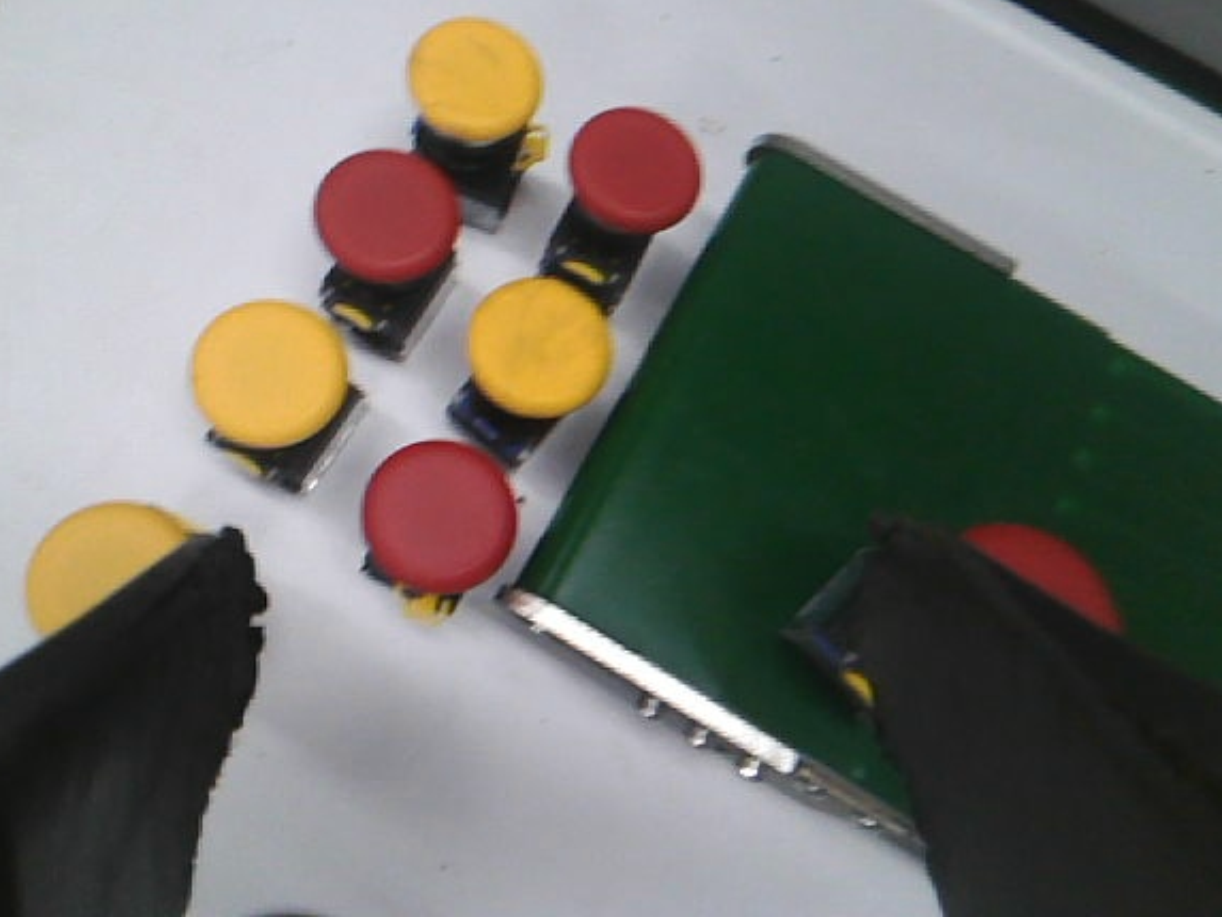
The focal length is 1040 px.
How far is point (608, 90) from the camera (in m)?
0.380
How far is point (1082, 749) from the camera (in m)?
0.079
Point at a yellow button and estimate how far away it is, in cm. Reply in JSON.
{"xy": [540, 342], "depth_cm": 26.9}
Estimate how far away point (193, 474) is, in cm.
32.3
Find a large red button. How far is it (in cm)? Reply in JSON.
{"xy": [634, 165], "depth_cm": 28.9}
